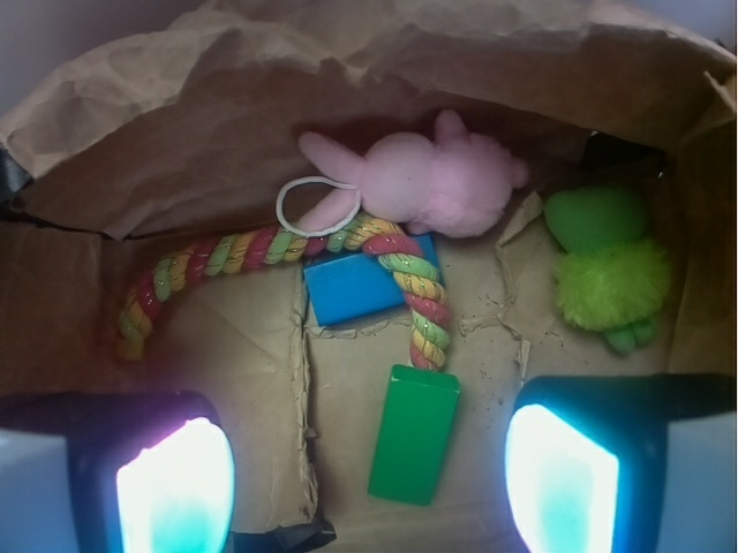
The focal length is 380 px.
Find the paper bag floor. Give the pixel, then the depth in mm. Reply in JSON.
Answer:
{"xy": [484, 347], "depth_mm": 181}

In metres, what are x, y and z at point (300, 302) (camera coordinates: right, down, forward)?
(-0.025, 0.011, 0.189)

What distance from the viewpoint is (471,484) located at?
0.568 feet

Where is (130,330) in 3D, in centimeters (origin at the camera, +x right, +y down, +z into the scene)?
(-11.1, 2.5, 18.8)

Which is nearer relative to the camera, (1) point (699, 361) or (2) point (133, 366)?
(1) point (699, 361)

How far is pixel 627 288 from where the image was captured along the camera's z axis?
141mm

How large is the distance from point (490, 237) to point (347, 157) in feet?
0.269

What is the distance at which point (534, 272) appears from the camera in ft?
0.579

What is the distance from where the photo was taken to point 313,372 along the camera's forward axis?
0.188 meters

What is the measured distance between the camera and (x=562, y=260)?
0.159 meters

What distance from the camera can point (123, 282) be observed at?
0.622 ft

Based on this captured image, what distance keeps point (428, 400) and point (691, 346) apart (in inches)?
4.31

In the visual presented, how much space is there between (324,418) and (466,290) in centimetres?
9.3

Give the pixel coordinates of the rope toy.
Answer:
(421, 304)

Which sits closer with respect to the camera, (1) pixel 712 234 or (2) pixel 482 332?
(1) pixel 712 234

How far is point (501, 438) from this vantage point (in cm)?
17.5

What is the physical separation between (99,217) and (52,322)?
0.049m

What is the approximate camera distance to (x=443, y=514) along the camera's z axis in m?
0.172
